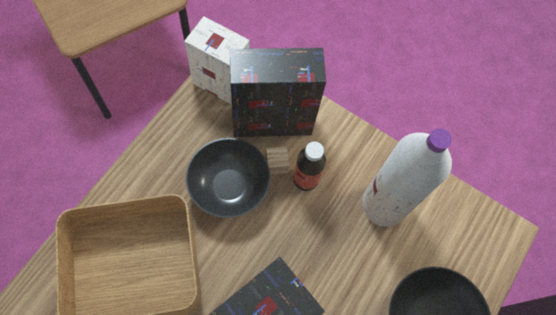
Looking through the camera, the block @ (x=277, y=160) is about 97.1 centimetres away.
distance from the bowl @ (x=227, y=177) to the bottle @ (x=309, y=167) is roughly 18.3 centimetres
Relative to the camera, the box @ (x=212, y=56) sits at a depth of 91.9 centimetres.
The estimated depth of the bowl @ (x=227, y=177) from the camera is 99.0 centimetres.
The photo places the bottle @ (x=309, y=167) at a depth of 88.9 centimetres.
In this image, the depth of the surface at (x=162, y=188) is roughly 97.9 centimetres.
